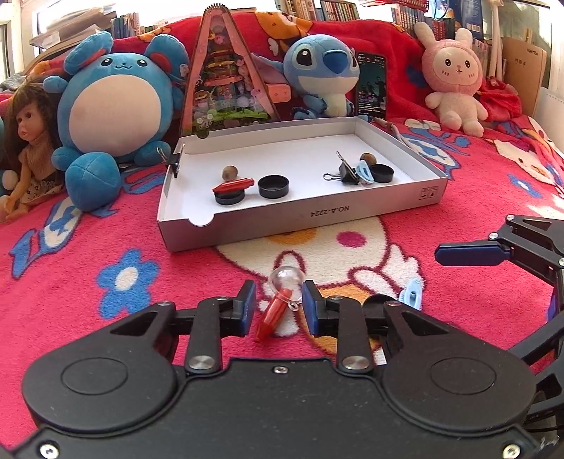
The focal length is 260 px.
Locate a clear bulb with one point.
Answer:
[287,280]

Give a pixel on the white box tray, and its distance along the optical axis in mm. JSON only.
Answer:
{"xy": [300, 215], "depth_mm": 229}

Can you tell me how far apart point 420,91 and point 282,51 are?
0.37 m

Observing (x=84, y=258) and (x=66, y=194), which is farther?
(x=66, y=194)

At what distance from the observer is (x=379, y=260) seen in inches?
8.21

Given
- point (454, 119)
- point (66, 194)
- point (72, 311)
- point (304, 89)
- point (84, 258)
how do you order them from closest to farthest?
point (72, 311), point (84, 258), point (66, 194), point (304, 89), point (454, 119)

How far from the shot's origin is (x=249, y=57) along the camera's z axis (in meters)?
0.35

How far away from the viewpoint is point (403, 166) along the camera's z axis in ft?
1.08

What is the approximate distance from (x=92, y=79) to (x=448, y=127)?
0.71 meters

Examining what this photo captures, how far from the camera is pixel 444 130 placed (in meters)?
0.50

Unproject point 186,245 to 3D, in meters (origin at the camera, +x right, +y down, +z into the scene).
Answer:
(-0.082, 0.020, 0.220)

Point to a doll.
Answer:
(25, 141)

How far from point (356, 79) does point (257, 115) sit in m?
0.21

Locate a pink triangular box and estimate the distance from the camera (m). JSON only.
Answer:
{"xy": [225, 77], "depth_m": 0.383}

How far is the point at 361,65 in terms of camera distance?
19.64 inches

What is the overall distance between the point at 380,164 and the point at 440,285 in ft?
0.62

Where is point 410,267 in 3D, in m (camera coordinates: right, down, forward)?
(0.111, 0.038, 0.202)

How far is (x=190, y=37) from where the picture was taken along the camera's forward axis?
38.6 centimetres

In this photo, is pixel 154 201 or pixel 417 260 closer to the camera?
pixel 417 260

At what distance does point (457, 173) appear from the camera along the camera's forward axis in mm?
337

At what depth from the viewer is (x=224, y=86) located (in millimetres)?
392
